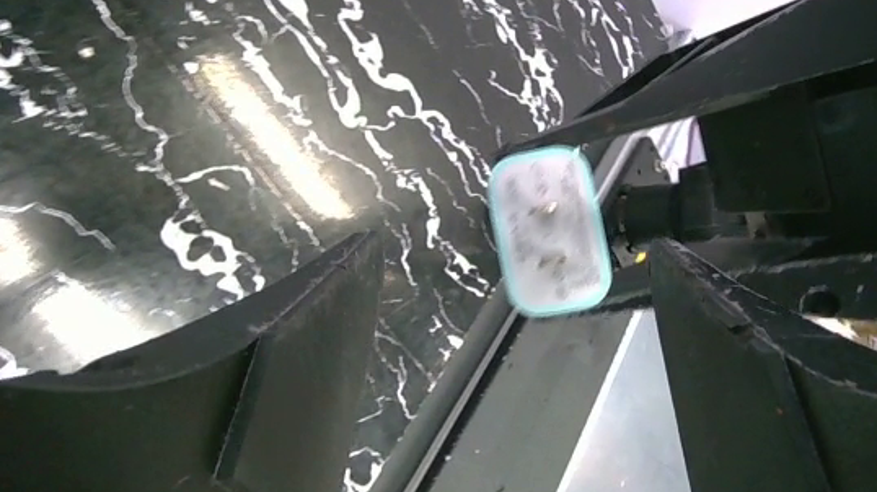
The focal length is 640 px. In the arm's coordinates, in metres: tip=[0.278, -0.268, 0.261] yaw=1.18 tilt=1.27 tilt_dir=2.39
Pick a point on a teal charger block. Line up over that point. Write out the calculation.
Teal charger block: pixel (545, 209)
Spot straight below the gripper: (134, 284)
Offset right in the picture ≈ 0.014 m
Offset up in the picture ≈ 0.011 m
Picture right, in the arm's axes = (cos(yaw), sin(yaw)) = (cos(1.18), sin(1.18)) = (0.381, 0.925)
Picture up, in the arm's axes = (-sin(yaw), cos(yaw)) = (-0.925, 0.381)
Move = offset right · picture right + offset up · picture up = 0.014 · (0.381, 0.925) + 0.011 · (-0.925, 0.381) = (-0.005, 0.017) m
Goal = tip + move = (0.278, -0.268) + (-0.005, 0.017) = (0.273, -0.251) m
Length of the move = √((-0.005)² + 0.017²) = 0.018 m
Already lined up (within 0.02 m)? 0.018 < 0.02, so yes
